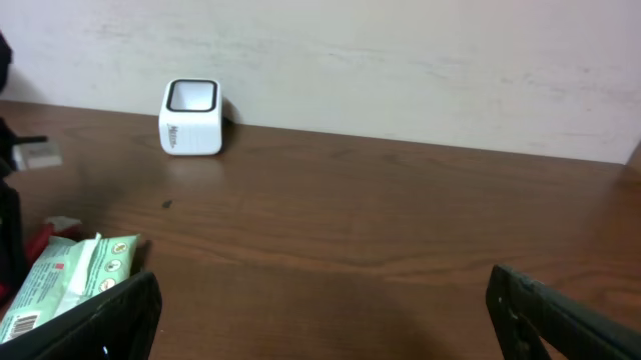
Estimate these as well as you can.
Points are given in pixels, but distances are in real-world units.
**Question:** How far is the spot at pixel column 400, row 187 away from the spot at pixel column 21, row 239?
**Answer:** around 16.4 in

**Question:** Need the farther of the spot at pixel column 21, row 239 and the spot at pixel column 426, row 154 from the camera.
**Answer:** the spot at pixel column 426, row 154

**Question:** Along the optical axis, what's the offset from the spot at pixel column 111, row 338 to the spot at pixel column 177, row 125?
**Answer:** around 15.4 in

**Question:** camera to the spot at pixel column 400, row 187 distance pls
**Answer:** around 18.5 in

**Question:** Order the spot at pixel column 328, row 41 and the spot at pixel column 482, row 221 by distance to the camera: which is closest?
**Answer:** the spot at pixel column 482, row 221

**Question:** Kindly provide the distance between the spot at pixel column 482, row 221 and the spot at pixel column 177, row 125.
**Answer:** around 17.1 in

